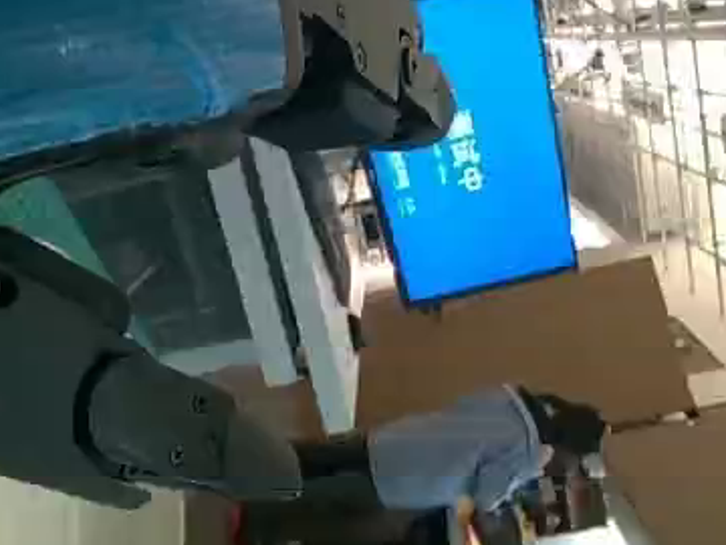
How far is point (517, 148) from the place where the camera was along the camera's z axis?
1528 millimetres

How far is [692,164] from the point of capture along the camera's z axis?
503.0cm

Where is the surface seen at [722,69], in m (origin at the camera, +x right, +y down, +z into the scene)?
(2.053, -1.158, 4.665)

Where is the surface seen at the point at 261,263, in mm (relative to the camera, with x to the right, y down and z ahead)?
(-180, -16, 1386)

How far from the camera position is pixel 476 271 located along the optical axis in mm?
1629

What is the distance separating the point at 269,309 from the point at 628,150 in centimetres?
441.9

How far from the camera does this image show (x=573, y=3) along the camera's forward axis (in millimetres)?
5067

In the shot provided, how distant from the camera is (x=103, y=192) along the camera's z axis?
1739 mm

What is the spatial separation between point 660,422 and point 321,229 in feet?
9.273

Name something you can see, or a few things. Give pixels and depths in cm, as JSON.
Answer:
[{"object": "blue screen", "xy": [487, 144], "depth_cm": 151.8}]

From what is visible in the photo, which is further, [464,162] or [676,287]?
[676,287]

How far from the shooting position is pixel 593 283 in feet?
14.590

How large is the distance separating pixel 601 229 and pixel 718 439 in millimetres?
2070

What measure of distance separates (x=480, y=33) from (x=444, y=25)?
6.8 cm

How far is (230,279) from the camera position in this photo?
70.38 inches

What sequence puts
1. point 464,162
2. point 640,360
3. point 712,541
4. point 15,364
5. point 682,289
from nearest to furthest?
point 15,364 → point 464,162 → point 712,541 → point 640,360 → point 682,289

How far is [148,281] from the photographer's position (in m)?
1.804

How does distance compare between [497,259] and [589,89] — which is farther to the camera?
[589,89]
